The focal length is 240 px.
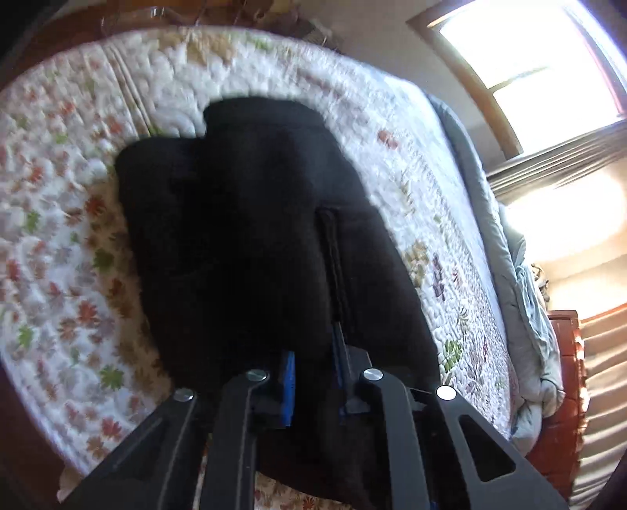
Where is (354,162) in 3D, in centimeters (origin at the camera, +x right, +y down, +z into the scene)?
(5.1, -13.0, 27.6)

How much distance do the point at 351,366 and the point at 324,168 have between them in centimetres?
11.1

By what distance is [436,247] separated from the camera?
1.279 ft

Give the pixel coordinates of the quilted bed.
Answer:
(70, 219)

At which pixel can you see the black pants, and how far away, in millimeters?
[255,243], 109 millimeters

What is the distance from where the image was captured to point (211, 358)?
0.346 feet

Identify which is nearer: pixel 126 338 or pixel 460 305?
pixel 126 338

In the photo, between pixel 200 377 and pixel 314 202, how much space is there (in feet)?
0.355

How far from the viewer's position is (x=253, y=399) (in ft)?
0.221

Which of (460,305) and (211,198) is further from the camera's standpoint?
(460,305)

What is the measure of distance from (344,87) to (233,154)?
14.78 inches

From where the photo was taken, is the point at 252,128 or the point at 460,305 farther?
the point at 460,305

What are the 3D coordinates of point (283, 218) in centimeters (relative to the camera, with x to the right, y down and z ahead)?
(-1.4, -2.4, 11.4)

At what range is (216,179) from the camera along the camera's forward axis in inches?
4.45

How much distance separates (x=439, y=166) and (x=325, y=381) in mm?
841

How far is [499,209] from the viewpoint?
1.115 meters

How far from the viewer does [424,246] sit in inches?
13.68

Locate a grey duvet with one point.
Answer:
(521,283)

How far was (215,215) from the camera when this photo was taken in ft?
0.375

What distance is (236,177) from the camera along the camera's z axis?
11.2 cm
